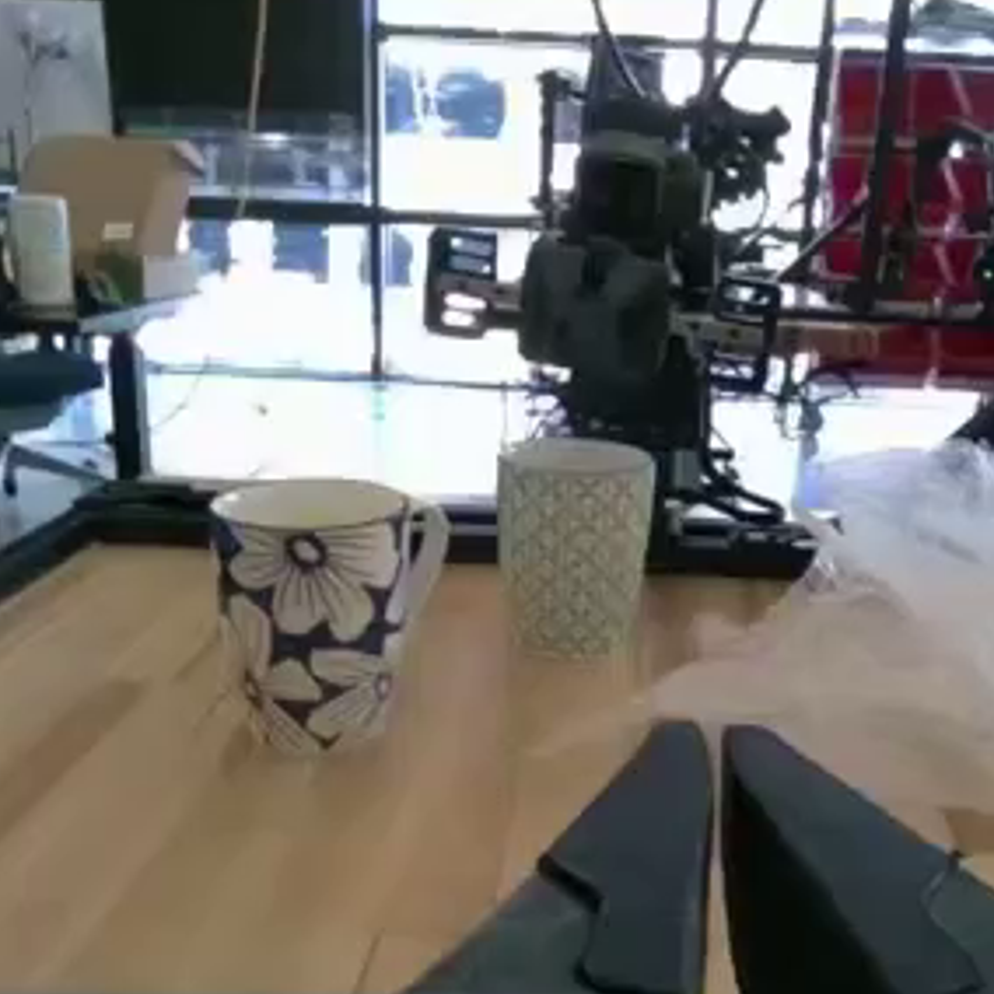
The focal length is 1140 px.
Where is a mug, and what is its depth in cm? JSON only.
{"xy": [323, 544], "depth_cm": 41.6}
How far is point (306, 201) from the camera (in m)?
3.621
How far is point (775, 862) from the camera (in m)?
0.081
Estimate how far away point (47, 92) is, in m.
3.312
